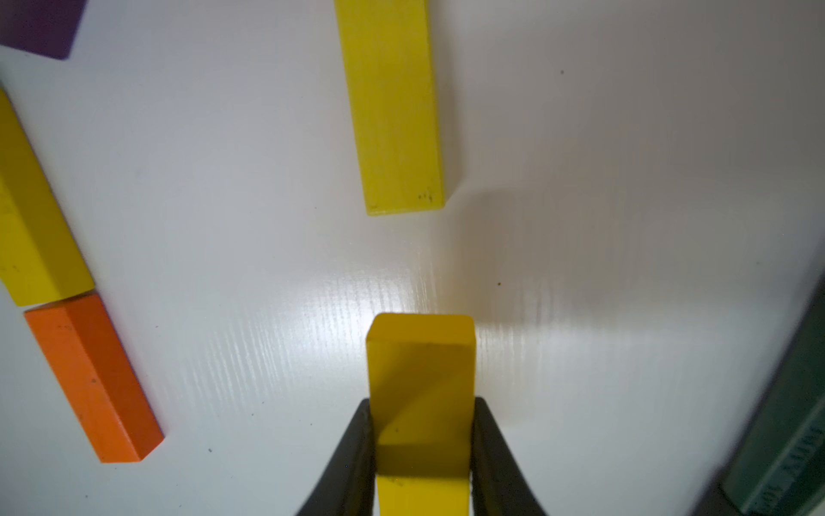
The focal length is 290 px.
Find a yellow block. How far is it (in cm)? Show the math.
Pixel: (382, 27)
Edge pixels: (351, 108), (435, 99)
Span in the image = sqrt((435 - 351)^2 + (108 - 99)^2) = 84 px
Actual span: about 2.8 cm
Depth = focal length * actual span / span in the image = 290 * 2.8 / 84 = 9.7 cm
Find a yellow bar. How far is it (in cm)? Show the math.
Pixel: (419, 348)
Edge pixels: (371, 414), (472, 414)
Span in the image = 472 - 371 = 101 px
Actual span: about 2.9 cm
Depth = focal length * actual span / span in the image = 290 * 2.9 / 101 = 8.3 cm
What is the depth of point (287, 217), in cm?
12.5
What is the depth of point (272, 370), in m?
0.148
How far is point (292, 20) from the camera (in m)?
0.107
